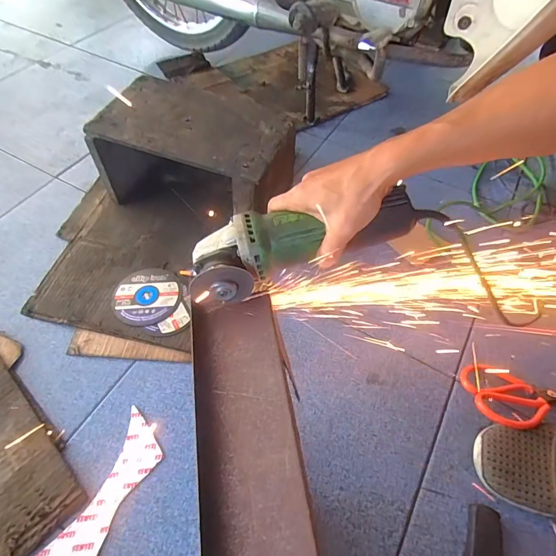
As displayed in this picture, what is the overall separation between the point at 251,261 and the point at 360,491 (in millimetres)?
305

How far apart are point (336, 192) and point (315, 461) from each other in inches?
12.82

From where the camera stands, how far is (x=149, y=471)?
45.4 cm

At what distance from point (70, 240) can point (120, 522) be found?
0.450m

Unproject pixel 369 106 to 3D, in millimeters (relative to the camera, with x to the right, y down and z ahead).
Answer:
(225, -423, 928)

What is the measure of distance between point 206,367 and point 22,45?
1.229 meters

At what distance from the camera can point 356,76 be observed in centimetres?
99.5

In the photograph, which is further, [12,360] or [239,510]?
[12,360]

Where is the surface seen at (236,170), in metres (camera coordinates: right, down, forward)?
(-0.059, -0.155, 0.541)

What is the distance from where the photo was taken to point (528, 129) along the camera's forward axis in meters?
0.330

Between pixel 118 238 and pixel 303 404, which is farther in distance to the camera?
pixel 118 238

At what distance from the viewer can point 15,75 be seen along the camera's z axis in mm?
986

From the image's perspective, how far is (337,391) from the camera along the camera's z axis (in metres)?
0.517

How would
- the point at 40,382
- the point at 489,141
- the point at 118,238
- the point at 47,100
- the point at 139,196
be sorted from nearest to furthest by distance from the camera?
1. the point at 489,141
2. the point at 40,382
3. the point at 118,238
4. the point at 139,196
5. the point at 47,100

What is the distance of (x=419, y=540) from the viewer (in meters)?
0.424

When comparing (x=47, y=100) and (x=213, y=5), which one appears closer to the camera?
(x=213, y=5)

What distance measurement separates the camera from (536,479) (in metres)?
0.427

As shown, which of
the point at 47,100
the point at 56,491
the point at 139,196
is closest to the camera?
the point at 56,491

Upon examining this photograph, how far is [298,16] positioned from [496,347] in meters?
0.565

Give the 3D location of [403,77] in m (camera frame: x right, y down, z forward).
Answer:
(0.320, -0.510, 0.959)

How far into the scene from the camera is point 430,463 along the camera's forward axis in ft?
1.540

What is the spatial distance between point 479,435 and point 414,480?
0.100m

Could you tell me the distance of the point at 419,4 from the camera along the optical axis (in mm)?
546
